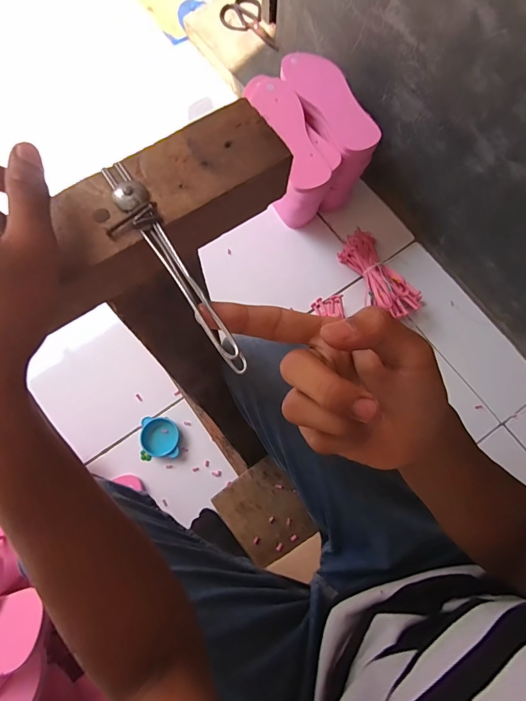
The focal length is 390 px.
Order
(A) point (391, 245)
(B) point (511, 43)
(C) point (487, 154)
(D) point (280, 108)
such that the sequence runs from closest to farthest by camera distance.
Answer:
1. (B) point (511, 43)
2. (C) point (487, 154)
3. (D) point (280, 108)
4. (A) point (391, 245)

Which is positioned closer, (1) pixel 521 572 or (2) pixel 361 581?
(1) pixel 521 572

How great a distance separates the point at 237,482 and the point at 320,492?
21.3 centimetres

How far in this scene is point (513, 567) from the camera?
35.5cm

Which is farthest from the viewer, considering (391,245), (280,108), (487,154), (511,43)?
(391,245)

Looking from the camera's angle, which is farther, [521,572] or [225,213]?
[521,572]

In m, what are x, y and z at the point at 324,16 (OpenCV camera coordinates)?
(0.114, -0.625, 0.732)

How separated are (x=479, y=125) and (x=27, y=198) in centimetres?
66.9

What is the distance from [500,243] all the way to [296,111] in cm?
42.7

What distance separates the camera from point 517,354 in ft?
2.54

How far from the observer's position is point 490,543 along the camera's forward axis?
1.121 feet

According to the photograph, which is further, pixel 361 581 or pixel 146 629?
pixel 361 581

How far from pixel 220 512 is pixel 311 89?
743 mm

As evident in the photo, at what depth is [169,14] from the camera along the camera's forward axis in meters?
1.19

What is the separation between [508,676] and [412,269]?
724 millimetres

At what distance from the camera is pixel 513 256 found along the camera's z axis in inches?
26.78

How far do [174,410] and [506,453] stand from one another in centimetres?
63.0

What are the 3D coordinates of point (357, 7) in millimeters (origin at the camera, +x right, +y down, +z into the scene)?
(160, -583, 665)

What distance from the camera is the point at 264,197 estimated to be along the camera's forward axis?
0.26m

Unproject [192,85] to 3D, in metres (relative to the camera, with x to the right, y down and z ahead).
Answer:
(-0.179, -0.669, 0.989)

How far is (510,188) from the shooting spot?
24.39 inches

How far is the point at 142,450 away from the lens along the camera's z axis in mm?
721

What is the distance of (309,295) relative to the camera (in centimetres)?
87.2
